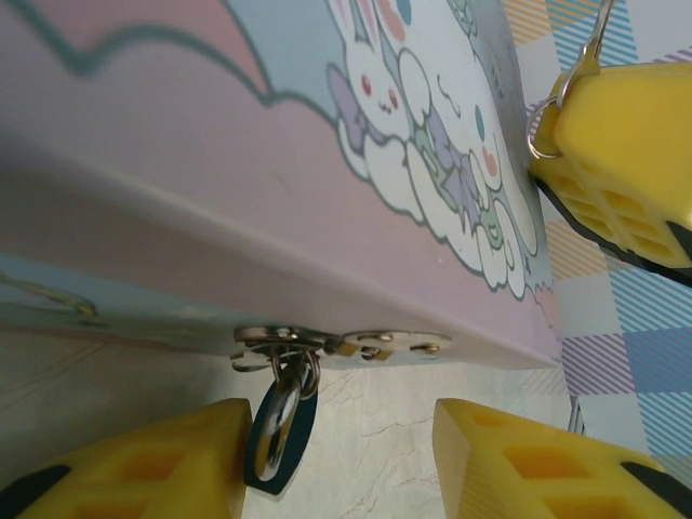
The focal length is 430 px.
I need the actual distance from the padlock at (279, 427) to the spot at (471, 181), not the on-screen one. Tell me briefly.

Looks like 5.5 cm.

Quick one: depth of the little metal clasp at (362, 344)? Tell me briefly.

The depth is 6.1 cm.

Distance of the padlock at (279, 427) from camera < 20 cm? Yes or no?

Yes.

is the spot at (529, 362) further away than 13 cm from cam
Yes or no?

No.

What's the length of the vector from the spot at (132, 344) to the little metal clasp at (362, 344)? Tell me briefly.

It's about 5.8 cm.

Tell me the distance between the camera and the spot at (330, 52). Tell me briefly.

Its depth is about 4.1 cm.

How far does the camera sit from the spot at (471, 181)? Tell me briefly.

Roughly 7.4 cm from the viewpoint.

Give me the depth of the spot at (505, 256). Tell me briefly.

Depth: 8.6 cm.

